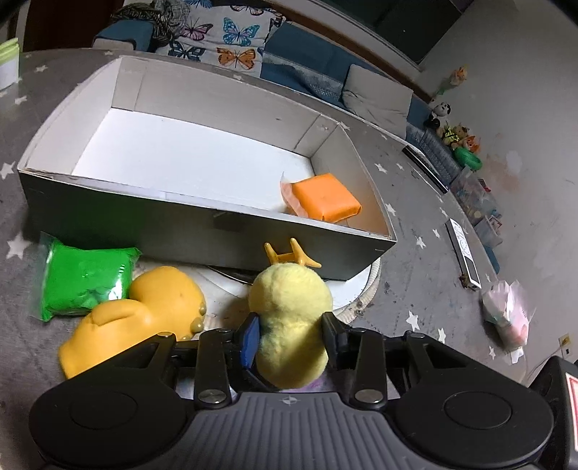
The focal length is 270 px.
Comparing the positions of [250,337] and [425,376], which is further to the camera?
[250,337]

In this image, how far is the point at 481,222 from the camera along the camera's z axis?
5.160 feet

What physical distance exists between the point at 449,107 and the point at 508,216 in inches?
46.94

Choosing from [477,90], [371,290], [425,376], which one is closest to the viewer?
[425,376]

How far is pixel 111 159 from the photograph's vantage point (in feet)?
0.64

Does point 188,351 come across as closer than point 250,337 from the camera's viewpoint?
Yes

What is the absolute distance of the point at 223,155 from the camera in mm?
269

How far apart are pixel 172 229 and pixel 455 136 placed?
2574 millimetres

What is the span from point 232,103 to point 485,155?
2.34m

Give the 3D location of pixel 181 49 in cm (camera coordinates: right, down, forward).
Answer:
(-56.6, -105.6, 99.5)

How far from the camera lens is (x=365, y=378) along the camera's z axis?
69 mm

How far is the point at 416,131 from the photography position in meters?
2.03

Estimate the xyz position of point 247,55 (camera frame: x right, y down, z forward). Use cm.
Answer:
(-23.6, -109.0, 116.5)

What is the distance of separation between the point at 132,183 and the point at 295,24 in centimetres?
189.9

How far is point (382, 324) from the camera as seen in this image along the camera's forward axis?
0.25 meters

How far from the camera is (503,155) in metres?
1.56

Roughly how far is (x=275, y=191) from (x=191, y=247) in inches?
5.22

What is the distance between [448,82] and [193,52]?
2.39m

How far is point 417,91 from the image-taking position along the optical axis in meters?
2.16

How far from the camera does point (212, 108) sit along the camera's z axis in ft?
0.87

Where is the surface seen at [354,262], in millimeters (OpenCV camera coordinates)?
(56, 7, 233)

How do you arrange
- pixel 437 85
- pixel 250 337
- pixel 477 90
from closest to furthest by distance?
pixel 250 337 → pixel 477 90 → pixel 437 85

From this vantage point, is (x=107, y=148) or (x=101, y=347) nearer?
(x=101, y=347)
